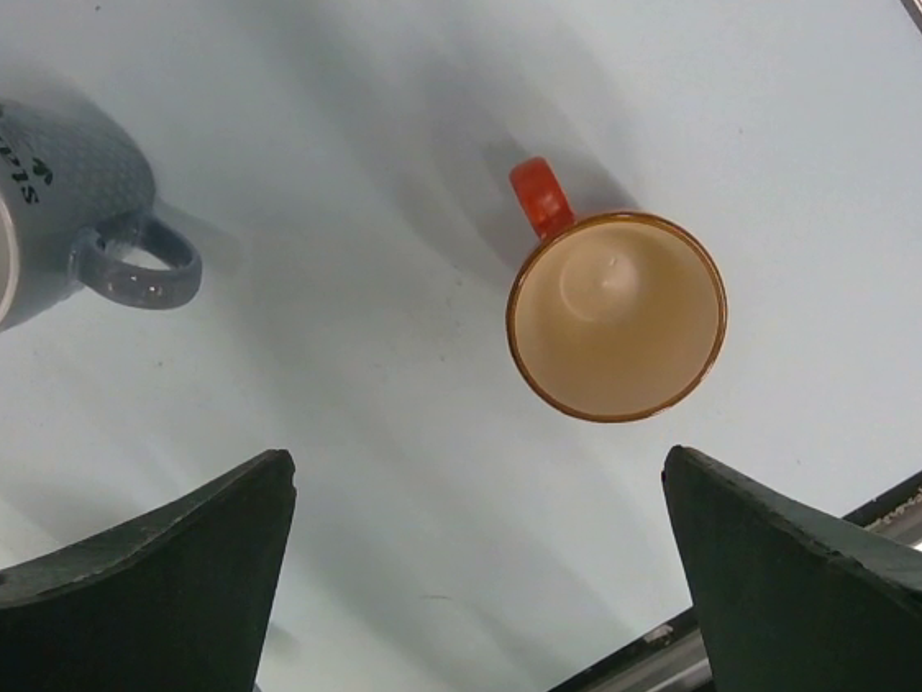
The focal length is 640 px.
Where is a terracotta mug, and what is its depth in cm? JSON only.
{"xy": [616, 318], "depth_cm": 23.7}
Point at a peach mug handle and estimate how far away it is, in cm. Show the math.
Position in the image: (543, 199)
Endpoints: (523, 207), (559, 187)
Size in pixels = √((559 − 523)² + (207 − 187)²) = 41 px
Physical size ≈ 1.2 cm
Distance = focal length × physical size ÷ size in pixels = 640 × 1.2 ÷ 41 = 18.7 cm
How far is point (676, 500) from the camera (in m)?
0.143
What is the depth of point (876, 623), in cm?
7.0
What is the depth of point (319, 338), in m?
0.260
